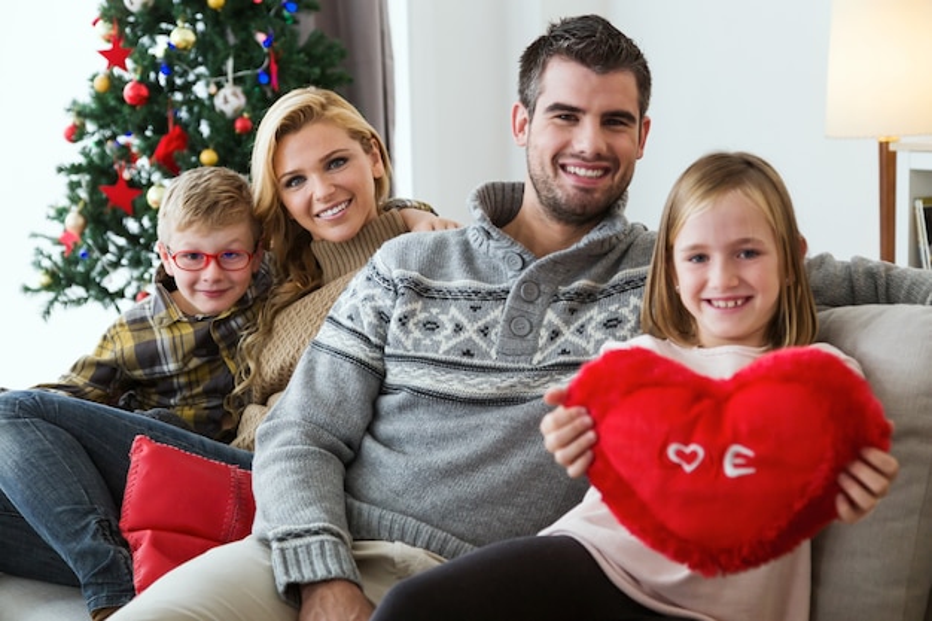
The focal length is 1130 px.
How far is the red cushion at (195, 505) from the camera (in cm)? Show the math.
Edge pixels: (141, 435), (141, 593)
Physical size ≈ 29.2 cm
Apparent size = 593 − 435 = 158 px
Distance = focal length × physical size / apparent size = 1130 × 29.2 / 158 = 208.8 cm
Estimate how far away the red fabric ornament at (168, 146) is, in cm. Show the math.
Edge pixels: (178, 125), (165, 169)
Physical size ≈ 13.8 cm
Apparent size = √((178 − 165)² + (169 − 125)²) = 46 px
Distance = focal length × physical size / apparent size = 1130 × 13.8 / 46 = 339.0 cm
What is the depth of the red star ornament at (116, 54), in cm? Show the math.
Edge pixels: (109, 46), (127, 69)
Physical size ≈ 8.6 cm
Apparent size = √((127 − 109)² + (69 − 46)²) = 29 px
Distance = focal length × physical size / apparent size = 1130 × 8.6 / 29 = 335.1 cm
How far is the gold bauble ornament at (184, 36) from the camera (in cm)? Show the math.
Edge pixels: (168, 37), (196, 37)
Physical size ≈ 8.0 cm
Apparent size = 196 − 168 = 28 px
Distance = focal length × physical size / apparent size = 1130 × 8.0 / 28 = 322.9 cm
